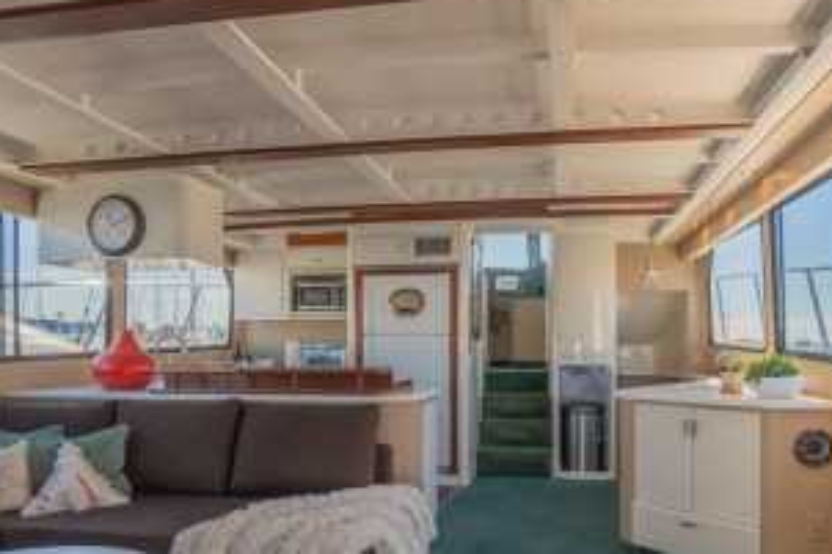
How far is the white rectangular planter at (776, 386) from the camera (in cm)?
360.4
